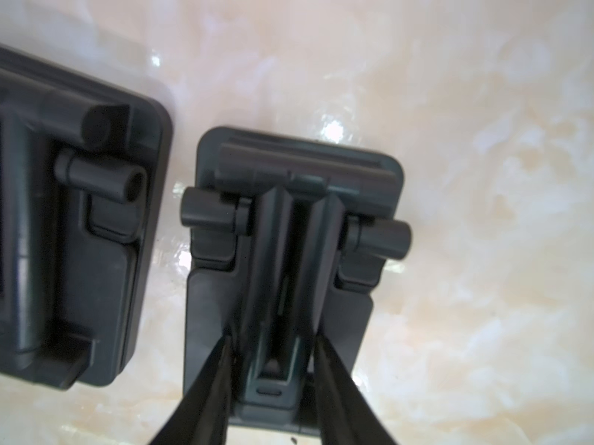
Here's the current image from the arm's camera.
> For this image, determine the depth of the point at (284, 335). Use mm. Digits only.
80
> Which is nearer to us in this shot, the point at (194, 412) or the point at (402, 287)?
point at (194, 412)
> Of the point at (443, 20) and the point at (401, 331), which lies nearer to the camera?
point at (443, 20)
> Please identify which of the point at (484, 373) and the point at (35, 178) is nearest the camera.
point at (35, 178)
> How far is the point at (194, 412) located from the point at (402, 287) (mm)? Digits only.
87
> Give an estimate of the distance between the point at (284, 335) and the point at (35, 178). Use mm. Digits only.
82
